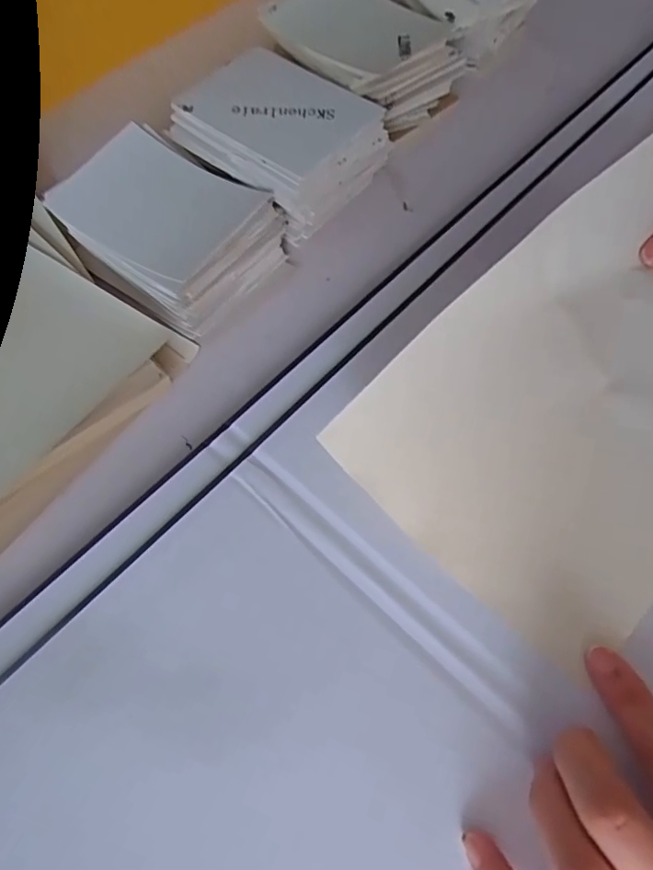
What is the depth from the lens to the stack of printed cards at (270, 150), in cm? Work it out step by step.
Edge pixels: (215, 71), (356, 195)
Actual size across the view ≈ 12.1 cm
Size in the image = sqrt((356 - 215)^2 + (195 - 71)^2) = 188 px
Focal length ≈ 540 px
Depth = focal length * actual size / size in the image = 540 * 12.1 / 188 = 34.8 cm
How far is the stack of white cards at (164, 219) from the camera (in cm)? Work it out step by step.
Edge pixels: (105, 145), (244, 297)
Actual size across the view ≈ 12.5 cm
Size in the image = sqrt((244 - 105)^2 + (297 - 145)^2) = 206 px
Depth = focal length * actual size / size in the image = 540 * 12.5 / 206 = 32.8 cm
